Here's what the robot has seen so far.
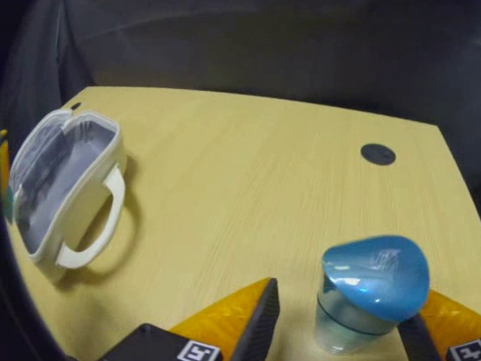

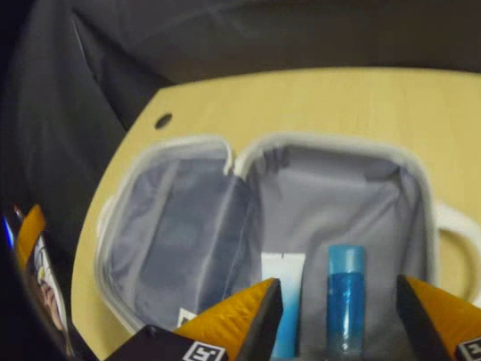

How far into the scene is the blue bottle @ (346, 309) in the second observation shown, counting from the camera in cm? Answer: It's about 23.3 cm away.
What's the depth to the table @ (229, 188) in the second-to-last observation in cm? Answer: 38.3 cm or so.
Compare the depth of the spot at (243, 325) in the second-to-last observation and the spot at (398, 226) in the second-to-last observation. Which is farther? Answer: The spot at (398, 226) in the second-to-last observation sits farther back.
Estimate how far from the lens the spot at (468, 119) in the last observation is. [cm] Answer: 35.9 cm, roughly.
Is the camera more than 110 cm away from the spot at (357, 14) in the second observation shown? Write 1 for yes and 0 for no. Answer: 0
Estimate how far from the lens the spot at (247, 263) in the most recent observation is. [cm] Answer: It's about 30.6 cm away.
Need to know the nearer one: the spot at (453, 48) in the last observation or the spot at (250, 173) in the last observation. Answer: It looks like the spot at (250, 173) in the last observation is nearer.
